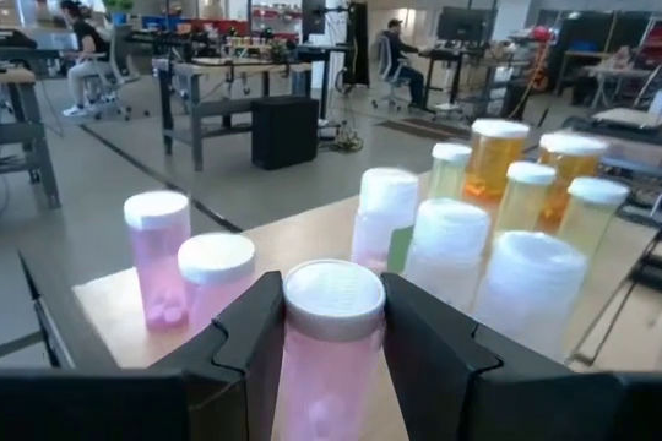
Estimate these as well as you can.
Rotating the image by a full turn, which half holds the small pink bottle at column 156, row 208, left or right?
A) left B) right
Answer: A) left
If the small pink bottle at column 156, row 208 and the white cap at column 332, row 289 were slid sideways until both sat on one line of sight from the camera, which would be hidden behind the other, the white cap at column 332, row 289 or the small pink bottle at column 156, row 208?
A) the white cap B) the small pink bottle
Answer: B) the small pink bottle
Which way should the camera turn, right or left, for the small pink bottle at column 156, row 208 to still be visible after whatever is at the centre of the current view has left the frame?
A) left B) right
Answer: A) left
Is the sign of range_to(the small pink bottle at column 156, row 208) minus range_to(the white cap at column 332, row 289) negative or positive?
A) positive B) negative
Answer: A) positive
